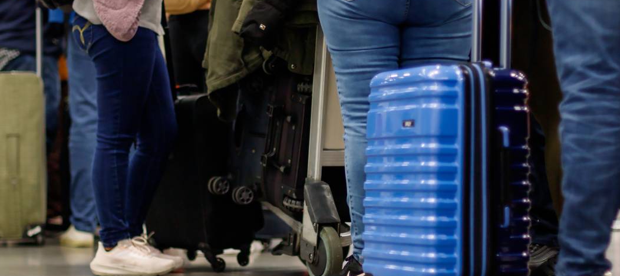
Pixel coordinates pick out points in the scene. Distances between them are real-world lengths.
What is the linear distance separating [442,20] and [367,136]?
0.39m

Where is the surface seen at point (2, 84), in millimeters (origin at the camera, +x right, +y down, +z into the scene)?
(-1411, -247, 4808)

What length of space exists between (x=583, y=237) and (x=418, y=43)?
75 centimetres

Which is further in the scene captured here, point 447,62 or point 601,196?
point 447,62

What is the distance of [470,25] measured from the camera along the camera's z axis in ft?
8.83

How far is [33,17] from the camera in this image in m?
5.11

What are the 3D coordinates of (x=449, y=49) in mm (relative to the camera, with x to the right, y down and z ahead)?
(354, -225, 2661)

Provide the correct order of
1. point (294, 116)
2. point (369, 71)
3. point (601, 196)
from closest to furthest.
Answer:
1. point (601, 196)
2. point (369, 71)
3. point (294, 116)

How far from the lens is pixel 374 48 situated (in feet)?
8.42

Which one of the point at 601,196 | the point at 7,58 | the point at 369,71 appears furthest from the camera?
the point at 7,58

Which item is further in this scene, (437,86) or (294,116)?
(294,116)

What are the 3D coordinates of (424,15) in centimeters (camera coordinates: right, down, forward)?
(28, -30, 259)

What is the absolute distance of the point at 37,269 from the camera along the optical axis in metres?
3.64

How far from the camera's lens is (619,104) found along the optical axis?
2.09 meters

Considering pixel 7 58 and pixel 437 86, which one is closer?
pixel 437 86

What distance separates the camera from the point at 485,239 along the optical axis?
2.18 meters

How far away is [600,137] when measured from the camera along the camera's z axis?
2077mm

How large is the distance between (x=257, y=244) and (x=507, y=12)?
2.49 m

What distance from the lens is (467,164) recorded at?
2174 millimetres

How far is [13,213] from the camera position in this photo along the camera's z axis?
4857 millimetres

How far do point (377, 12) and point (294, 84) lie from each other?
694mm

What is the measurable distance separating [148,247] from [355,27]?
4.13 ft

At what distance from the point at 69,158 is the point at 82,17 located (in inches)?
80.6
